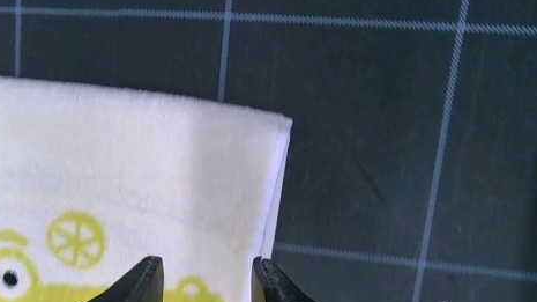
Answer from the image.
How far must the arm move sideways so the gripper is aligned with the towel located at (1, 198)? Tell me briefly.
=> Probably 11.0 cm to the left.
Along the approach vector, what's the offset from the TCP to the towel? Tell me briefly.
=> I'd say 7.9 cm.
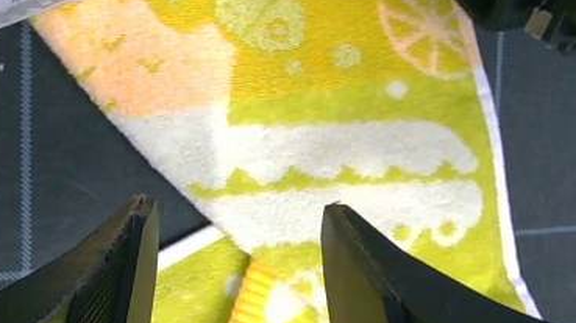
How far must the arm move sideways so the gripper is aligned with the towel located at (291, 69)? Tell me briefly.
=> Probably 1.9 cm to the right.
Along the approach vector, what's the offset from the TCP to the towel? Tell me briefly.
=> I'd say 9.6 cm.
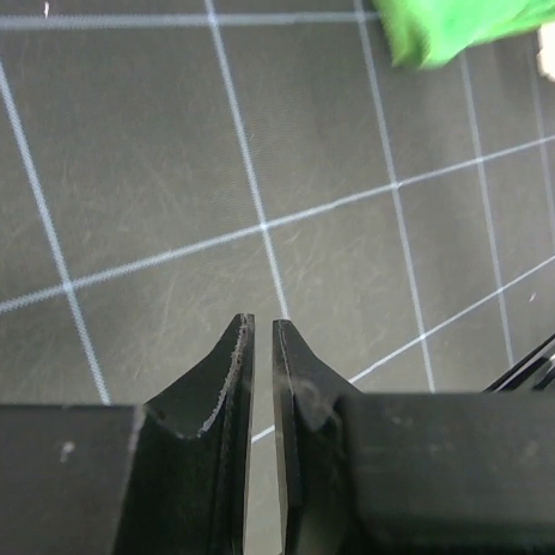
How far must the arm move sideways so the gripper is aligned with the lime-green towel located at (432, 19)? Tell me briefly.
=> Probably 10.6 cm to the right.
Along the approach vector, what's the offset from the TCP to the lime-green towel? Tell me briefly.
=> I'd say 22.7 cm.
